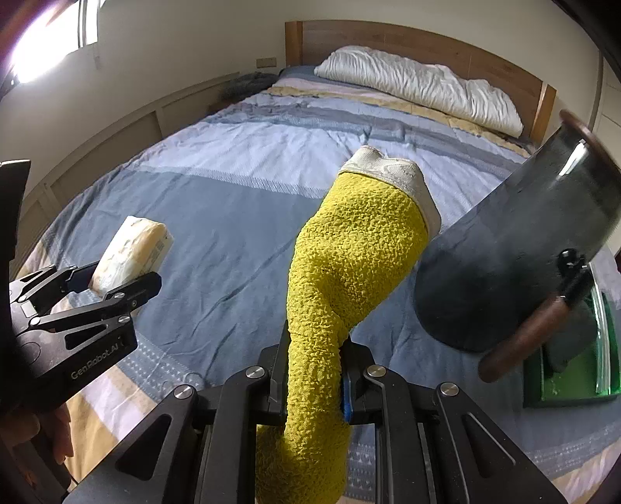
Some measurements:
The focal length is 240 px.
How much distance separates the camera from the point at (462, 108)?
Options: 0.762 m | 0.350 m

0.762 m

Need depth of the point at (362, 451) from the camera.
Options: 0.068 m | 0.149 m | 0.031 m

0.149 m

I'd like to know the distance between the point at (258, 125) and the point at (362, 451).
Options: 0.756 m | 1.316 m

0.756 m

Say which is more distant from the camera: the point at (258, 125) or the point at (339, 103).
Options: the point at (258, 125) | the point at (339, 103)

the point at (339, 103)

